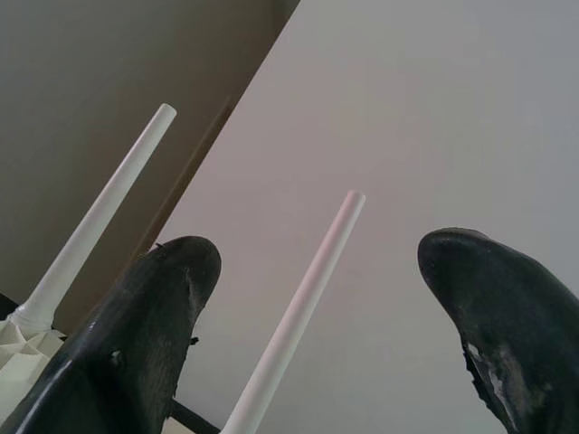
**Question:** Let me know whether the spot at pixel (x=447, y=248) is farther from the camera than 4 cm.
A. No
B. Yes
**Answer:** B

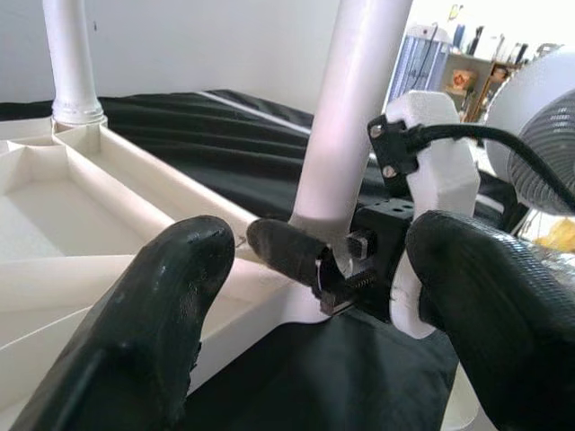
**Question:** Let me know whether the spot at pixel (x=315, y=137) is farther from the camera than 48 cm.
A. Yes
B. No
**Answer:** B

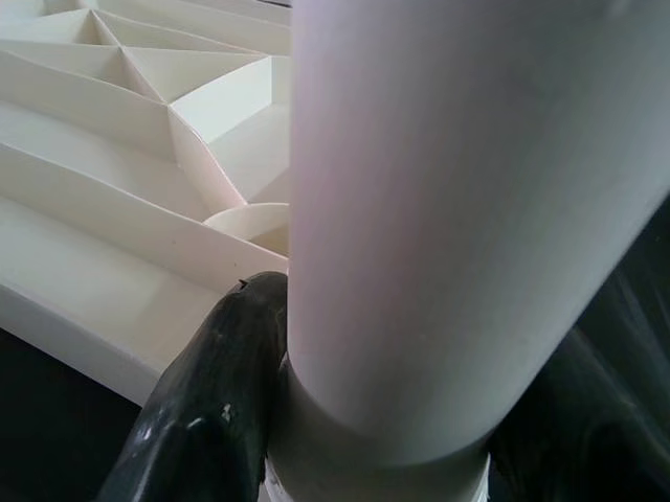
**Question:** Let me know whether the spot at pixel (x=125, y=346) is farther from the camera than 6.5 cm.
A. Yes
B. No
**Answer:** A

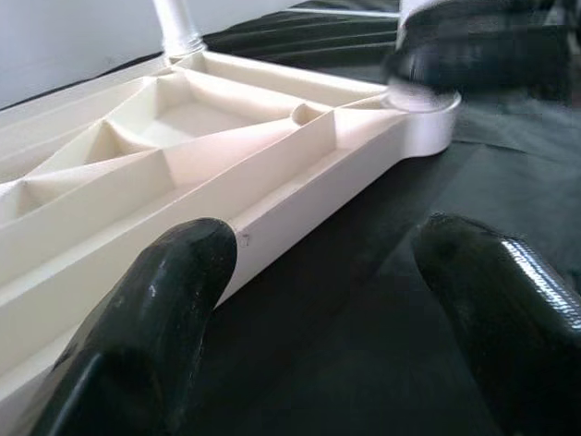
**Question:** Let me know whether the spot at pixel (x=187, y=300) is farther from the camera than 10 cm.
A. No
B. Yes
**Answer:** A

